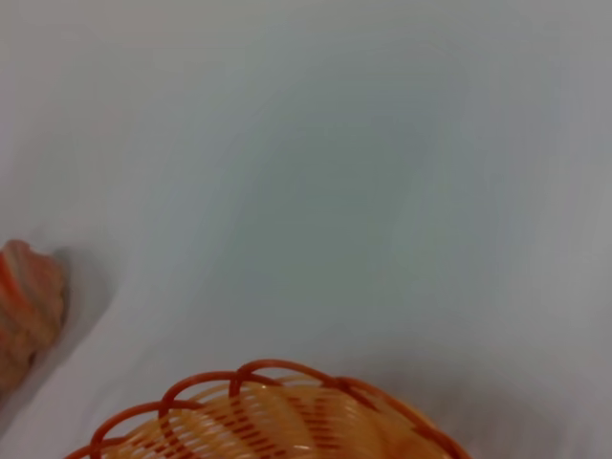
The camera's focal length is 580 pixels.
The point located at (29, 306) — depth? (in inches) 11.2 inches
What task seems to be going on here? Unclear; possibly putting something in a basket
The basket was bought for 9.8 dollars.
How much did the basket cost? 9.8 dollars
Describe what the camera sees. A plain, pale grey-white surface fills most of the view, with a darker greenish-grey patch in the middle. Part of an orange and tan woven item with a looped rim shows along the bottom. A blurry pinkish-orange object is cut off at the left edge.
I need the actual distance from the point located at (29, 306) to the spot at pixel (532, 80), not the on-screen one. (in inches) 10.2 inches
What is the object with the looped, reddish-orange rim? A woven basket
